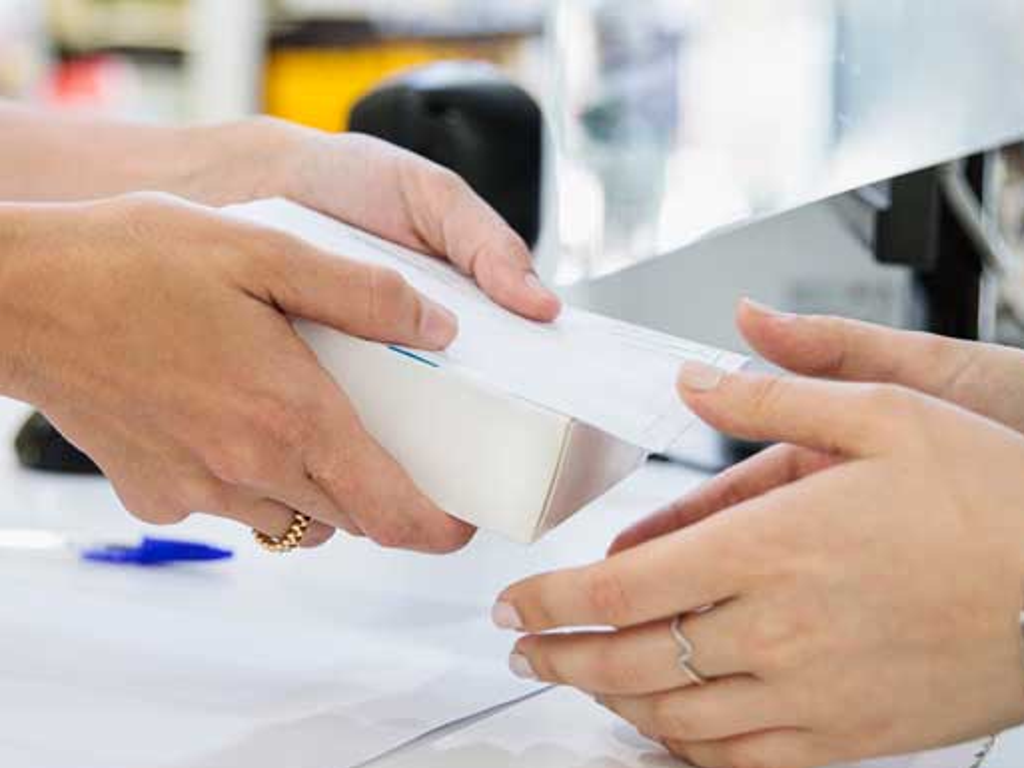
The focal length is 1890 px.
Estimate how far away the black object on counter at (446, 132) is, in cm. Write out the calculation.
Endpoints: (350, 107), (540, 228)
Real size ≈ 16.5 cm
Size in the image = √((540 - 350)² + (228 - 107)²) = 225 px
Depth = focal length · real size / size in the image = 1890 · 16.5 / 225 = 138.6 cm
